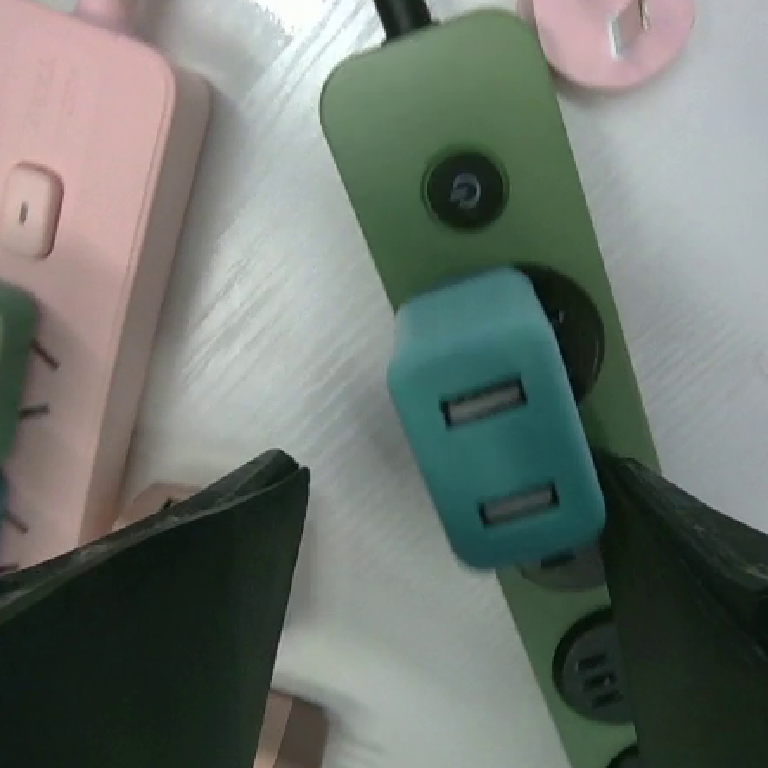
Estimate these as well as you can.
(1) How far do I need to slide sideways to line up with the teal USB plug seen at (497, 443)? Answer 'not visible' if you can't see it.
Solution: 8 millimetres right
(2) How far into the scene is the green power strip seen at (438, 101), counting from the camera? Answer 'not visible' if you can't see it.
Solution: Approx. 130 millimetres
